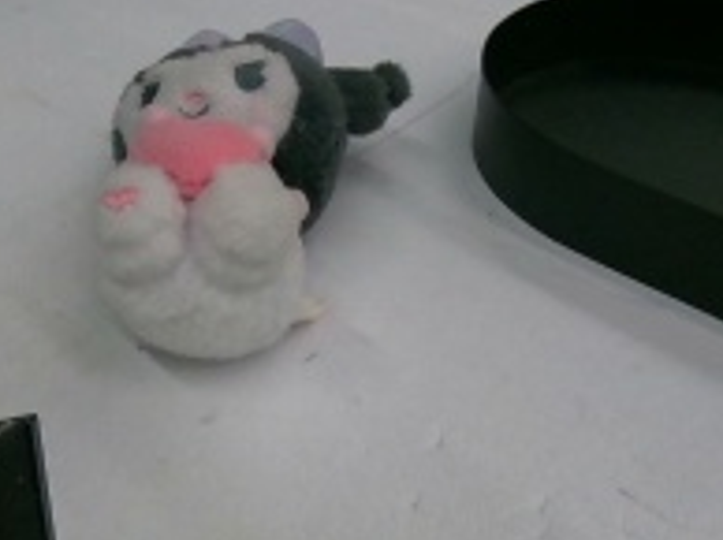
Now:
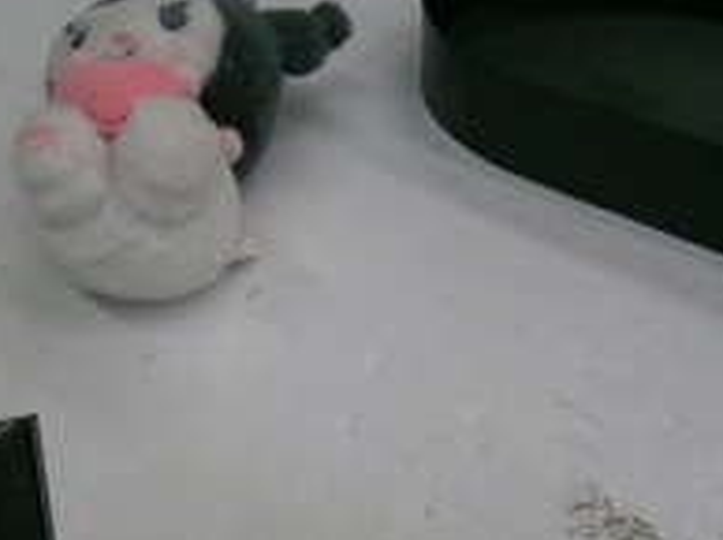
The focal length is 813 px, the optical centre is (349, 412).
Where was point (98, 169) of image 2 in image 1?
[175, 231]
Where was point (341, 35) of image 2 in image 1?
[400, 96]
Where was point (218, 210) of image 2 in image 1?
[288, 276]
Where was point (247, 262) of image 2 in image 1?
[307, 324]
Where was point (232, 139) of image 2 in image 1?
[300, 202]
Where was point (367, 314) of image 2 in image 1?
[426, 386]
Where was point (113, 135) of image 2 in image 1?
[191, 198]
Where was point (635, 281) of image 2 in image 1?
[690, 367]
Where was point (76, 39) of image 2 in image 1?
[147, 91]
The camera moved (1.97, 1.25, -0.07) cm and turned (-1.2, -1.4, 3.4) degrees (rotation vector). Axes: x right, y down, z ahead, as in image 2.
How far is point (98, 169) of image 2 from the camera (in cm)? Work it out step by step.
Match in image 1: (175, 231)
Lens distortion: small
Without the rotation = (175, 231) rotated by (1.2, 1.4, -3.4) degrees = (184, 224)
Disparity in x = 184 - 98 = 86 px
Pixels from centre = 184 - 349 = -165 px
Depth = (focal length * move right - pixels from centre * move ahead) / disparity = (813 * 1.97 - (-165) * (-0.07)) / 86 = (1601.61 - 11.55) / 86 = 1590.06 / 86 = 18.5 cm
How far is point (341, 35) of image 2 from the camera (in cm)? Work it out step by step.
Match in image 1: (400, 96)
Lens distortion: small
Without the rotation = (400, 96) rotated by (1.2, 1.4, -3.4) degrees = (401, 73)
Disparity in x = 401 - 341 = 60 px
Pixels from centre = 401 - 349 = 52 px
Depth = (focal length * move right - pixels from centre * move ahead) / disparity = (813 * 1.97 - 52 * (-0.07)) / 60 = (1601.61 - (-3.64)) / 60 = 1605.25 / 60 = 26.8 cm
